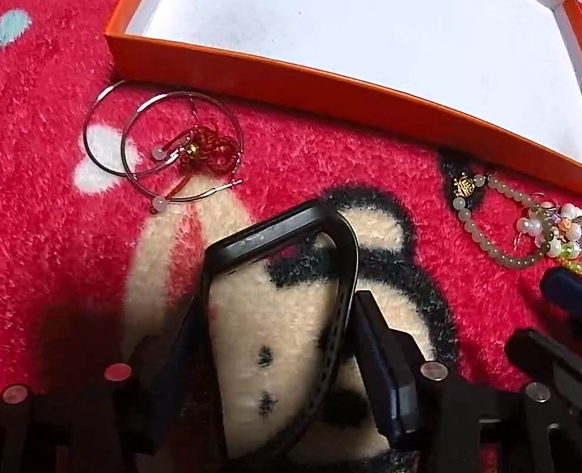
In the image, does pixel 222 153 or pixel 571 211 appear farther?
pixel 571 211

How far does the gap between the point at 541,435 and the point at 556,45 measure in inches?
11.41

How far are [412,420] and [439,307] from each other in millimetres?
77

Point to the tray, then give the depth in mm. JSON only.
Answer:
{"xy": [216, 56], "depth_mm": 117}

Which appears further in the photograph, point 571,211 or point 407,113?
point 571,211

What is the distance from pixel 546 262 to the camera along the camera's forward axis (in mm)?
160

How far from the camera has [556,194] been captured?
6.77 inches

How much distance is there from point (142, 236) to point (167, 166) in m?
0.029

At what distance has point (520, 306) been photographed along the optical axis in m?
0.149

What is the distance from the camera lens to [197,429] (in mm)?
118

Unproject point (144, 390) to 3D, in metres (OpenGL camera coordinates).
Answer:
(-0.034, -0.037, -0.075)

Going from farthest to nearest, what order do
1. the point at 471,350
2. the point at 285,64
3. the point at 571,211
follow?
the point at 571,211
the point at 471,350
the point at 285,64

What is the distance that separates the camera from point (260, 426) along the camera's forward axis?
0.121m

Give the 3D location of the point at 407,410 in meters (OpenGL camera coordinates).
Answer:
(0.027, -0.041, -0.075)

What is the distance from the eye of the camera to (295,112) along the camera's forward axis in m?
0.150

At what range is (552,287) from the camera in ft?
0.441

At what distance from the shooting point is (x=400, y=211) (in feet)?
0.486

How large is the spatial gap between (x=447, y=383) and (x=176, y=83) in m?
0.146
